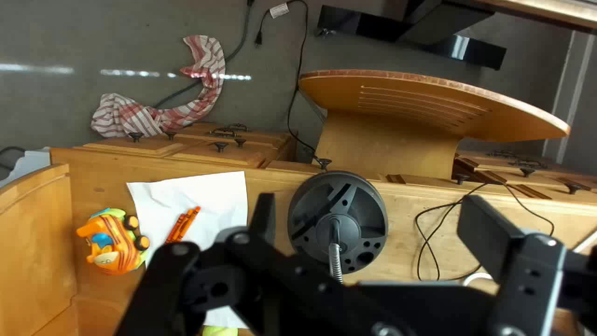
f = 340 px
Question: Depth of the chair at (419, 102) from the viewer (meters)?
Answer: roughly 0.608 m

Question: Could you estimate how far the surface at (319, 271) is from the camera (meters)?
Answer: roughly 0.092 m

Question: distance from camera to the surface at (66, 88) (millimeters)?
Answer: roughly 1437 mm

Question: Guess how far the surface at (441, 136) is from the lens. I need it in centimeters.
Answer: roughly 90.1 cm

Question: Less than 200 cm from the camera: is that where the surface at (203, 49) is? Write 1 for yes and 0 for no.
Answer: 1

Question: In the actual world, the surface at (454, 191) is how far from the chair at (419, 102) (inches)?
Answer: roughly 6.5 in

